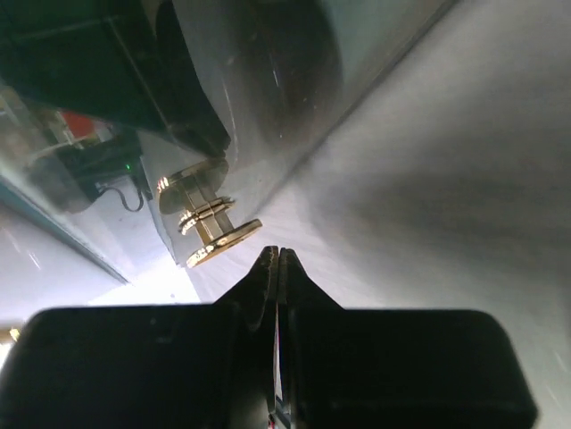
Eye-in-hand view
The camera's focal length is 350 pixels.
Q: Estimate how far from the lens the brass drawer knob at column 211, row 224 is.
a) 5.3 inches
b) 22.6 inches
c) 10.9 inches
d) 46.9 inches
A: a
Q: Estimate how far from the lens the point at column 132, row 346 is.
a) 1.3 inches
b) 0.8 inches
c) 0.6 inches
A: a
Q: Which lies at the greater depth: the point at column 32, row 391 or the point at column 305, row 138?
a) the point at column 305, row 138
b) the point at column 32, row 391
A: a
Q: 11 inches — is the point at column 256, row 179 closer than that to the camera?
a) Yes
b) No
A: a
Q: What distance is the point at column 390, row 158 from the camera at?
a) 6.9 inches
b) 12.0 inches
c) 3.9 inches
A: c
